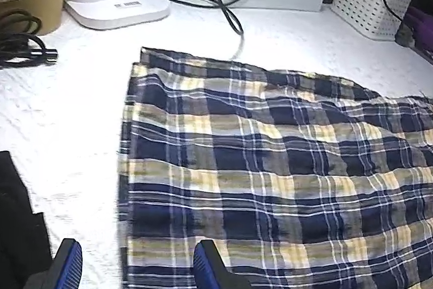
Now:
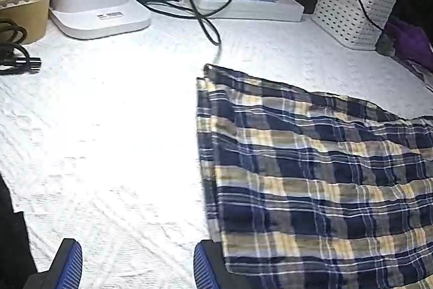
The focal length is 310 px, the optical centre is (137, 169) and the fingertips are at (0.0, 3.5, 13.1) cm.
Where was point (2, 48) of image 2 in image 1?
[16, 39]
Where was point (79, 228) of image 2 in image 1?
[100, 229]
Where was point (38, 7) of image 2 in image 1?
out of view
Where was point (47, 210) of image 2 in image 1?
[68, 210]
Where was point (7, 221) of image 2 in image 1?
[24, 222]
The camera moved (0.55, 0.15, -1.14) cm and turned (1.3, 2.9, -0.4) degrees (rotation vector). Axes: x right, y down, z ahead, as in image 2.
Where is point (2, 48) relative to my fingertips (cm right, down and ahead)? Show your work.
Match in image 1: (16, 39)
Lens distortion: too large to triangulate
Estimated depth ≈ 23.7 cm
Right of the camera ≈ -11.8 cm
Down from the camera ≈ -10.5 cm
Offset = (right, down, depth) − fingertips = (-11.8, -10.5, 23.7) − (0.0, 3.5, 13.1) = (-11.8, -14.0, 10.6) cm
If I closed now, would that point be between the fingertips? no
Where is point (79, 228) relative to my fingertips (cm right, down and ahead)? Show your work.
Match in image 1: (100, 229)
Lens distortion: small
Without the rotation = (100, 229) rotated by (-1.3, -2.9, 0.4) degrees = (83, 236)
Disparity in y = 236 − 228 = 8 px, too small to triangulate
Estimated depth ≈ 16.3 cm
Right of the camera = (x − centre x) × depth / focal length = (79 − 137) × 16.3 / 310 = -3.0 cm
Down from the camera = (y − centre y) × depth / focal length = (228 − 169) × 16.3 / 310 = 3.1 cm
Offset = (right, down, depth) − fingertips = (-3.0, 3.1, 16.3) − (0.0, 3.5, 13.1) = (-3.0, -0.4, 3.2) cm
If I closed now, would that point be between the fingertips? no
